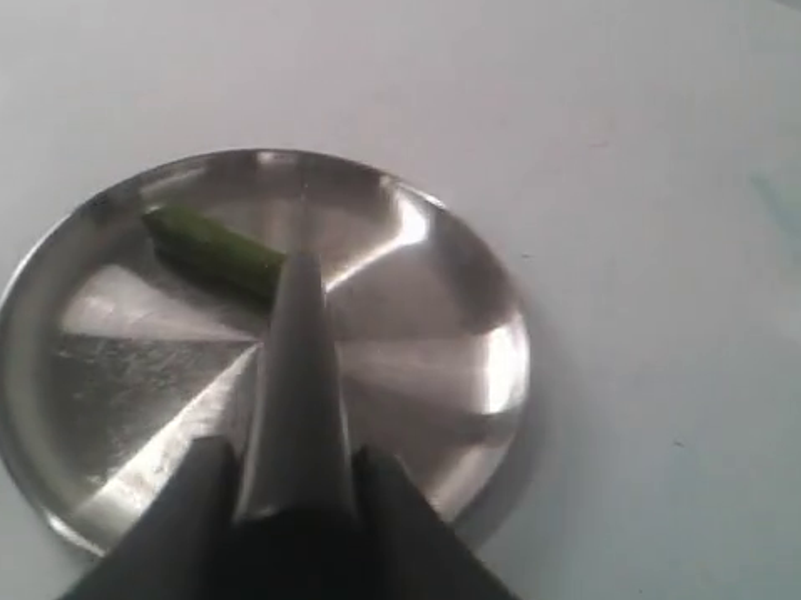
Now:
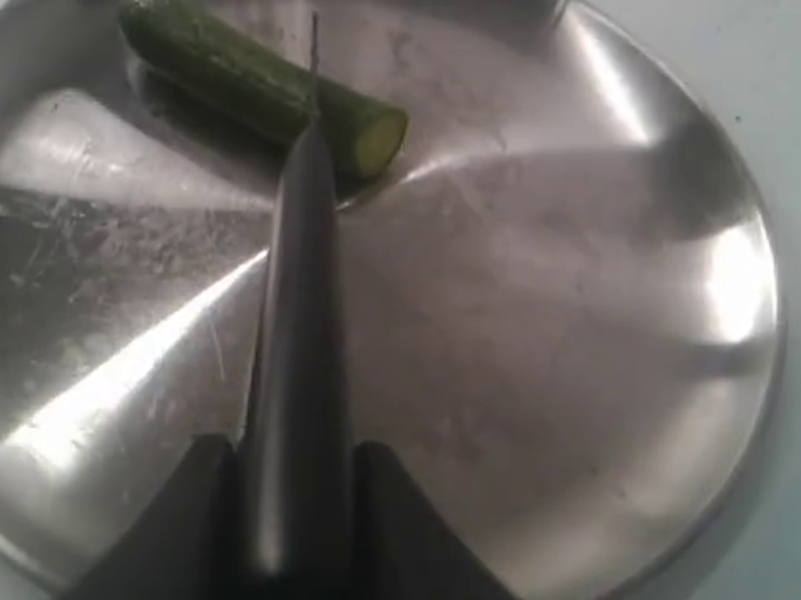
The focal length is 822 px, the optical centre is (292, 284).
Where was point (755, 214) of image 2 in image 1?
[507, 305]
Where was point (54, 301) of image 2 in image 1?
[100, 407]
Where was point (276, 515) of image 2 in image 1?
on the gripper
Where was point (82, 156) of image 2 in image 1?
[108, 318]
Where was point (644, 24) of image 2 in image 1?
[453, 186]
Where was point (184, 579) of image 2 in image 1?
on the gripper
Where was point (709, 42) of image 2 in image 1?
[494, 194]
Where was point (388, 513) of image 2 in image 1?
on the gripper
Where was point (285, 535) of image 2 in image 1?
on the gripper
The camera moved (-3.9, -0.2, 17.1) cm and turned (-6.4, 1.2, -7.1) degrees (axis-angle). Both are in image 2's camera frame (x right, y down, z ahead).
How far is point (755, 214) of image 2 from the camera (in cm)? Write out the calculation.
Match in image 1: (507, 305)
Lens distortion: small
Without the rotation = (507, 305) rotated by (6.4, -1.2, 7.1) degrees = (491, 239)
Disparity in x = 491 - 755 = -264 px
Pixels from centre = 491 - 292 = 199 px
Depth = (focal length * move right - pixels from centre * move ahead) / disparity = (822 * (-3.9) - 199 * 17.1) / (-264) = (-3205.8 - 3402.9) / (-264) = -6608.7 / (-264) = 25.0 cm
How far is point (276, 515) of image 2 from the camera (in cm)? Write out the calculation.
Match in image 1: it moves with the camera, so can't triangulate
Depth by eye ≈ 8.7 cm
